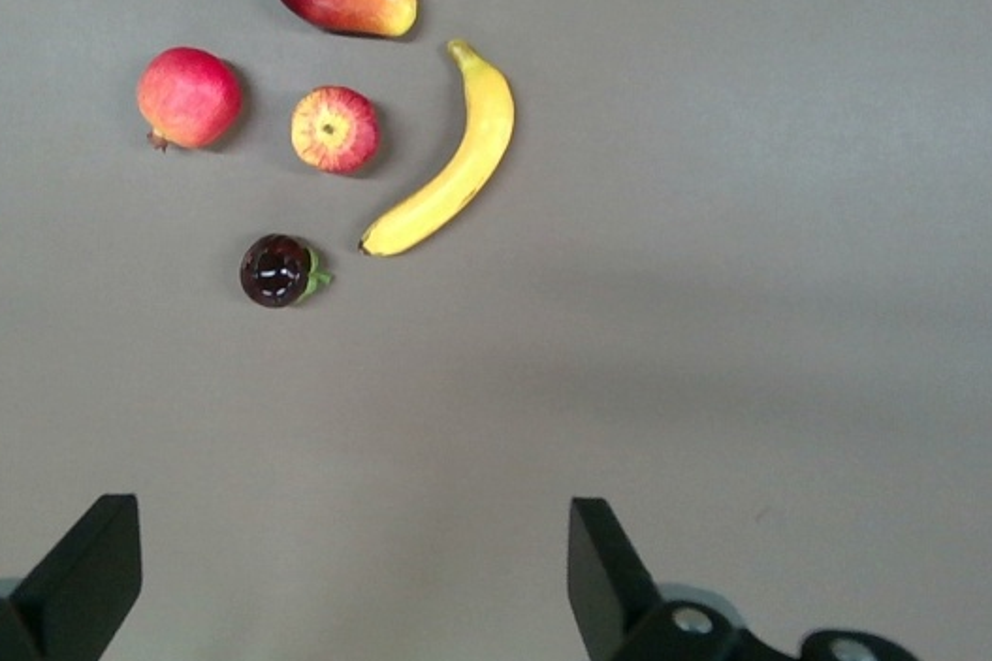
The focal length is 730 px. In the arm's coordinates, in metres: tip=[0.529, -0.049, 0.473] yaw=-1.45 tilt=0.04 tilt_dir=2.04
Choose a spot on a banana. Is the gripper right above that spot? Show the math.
Banana: at (445, 194)
Going straight down, the gripper lands at: (411, 275)
Gap right in the image ≈ 0.030 m
Gap up in the image ≈ 0.070 m
Image right, in the arm's axes = (cos(yaw), sin(yaw)) = (cos(-1.45), sin(-1.45)) = (0.121, -0.993)
Image up, in the arm's axes = (-sin(yaw), cos(yaw)) = (0.993, 0.121)
Move = gap right · image right + gap up · image up = 0.030 · (0.121, -0.993) + 0.070 · (0.993, 0.121) = (0.073, -0.021) m
Target = tip + move = (0.529, -0.049) + (0.073, -0.021) = (0.602, -0.070) m
Distance to move = √(0.073² + (-0.021)²) = 0.076 m
Lined up (within 0.02 m)? 0.076 ≥ 0.02, so no
